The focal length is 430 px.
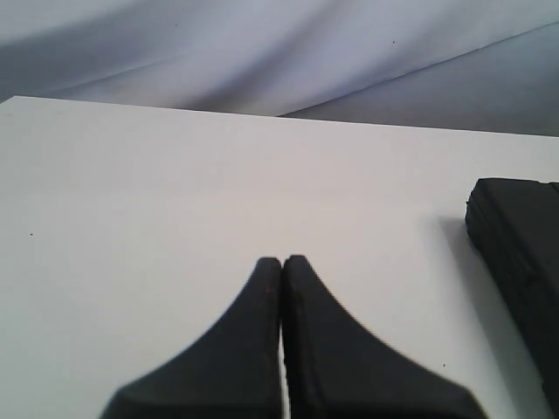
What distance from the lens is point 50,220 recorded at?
0.45m

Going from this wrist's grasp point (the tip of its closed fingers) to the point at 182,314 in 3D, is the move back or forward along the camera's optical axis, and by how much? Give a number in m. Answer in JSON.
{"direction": "forward", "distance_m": 0.231}

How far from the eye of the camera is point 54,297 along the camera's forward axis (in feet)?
1.19

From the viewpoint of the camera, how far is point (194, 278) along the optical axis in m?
0.39

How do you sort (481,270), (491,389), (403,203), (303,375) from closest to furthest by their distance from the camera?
1. (303,375)
2. (491,389)
3. (481,270)
4. (403,203)

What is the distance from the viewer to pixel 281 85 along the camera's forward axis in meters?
0.93

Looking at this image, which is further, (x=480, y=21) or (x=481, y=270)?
(x=480, y=21)

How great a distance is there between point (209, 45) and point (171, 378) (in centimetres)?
90.5

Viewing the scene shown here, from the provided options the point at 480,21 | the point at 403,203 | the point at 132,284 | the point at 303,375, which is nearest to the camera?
the point at 303,375

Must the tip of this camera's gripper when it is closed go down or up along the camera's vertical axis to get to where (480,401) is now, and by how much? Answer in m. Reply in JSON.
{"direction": "down", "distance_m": 0.112}

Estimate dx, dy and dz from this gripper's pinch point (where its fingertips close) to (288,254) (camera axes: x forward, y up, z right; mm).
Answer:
(298, -31, 9)

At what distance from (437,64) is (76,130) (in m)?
0.69

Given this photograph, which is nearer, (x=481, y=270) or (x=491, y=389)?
(x=491, y=389)

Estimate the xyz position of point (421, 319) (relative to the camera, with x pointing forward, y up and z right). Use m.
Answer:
(0.355, -0.106, 0.117)

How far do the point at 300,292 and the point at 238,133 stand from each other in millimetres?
563

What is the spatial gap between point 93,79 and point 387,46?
0.63 metres

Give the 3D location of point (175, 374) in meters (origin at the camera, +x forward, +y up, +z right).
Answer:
(0.062, -0.026, -0.015)

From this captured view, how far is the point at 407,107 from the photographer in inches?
37.19

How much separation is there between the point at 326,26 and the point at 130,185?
0.54 meters

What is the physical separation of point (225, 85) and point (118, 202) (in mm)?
521

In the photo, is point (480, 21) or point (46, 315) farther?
point (480, 21)

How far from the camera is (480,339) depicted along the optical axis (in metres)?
0.34

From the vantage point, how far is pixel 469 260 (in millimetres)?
418

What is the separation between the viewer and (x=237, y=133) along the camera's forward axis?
645 mm

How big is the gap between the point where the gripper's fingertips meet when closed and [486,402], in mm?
252

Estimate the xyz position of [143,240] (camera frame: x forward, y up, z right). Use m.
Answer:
(0.428, -0.050, -0.133)

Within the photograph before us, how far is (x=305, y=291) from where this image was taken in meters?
0.09
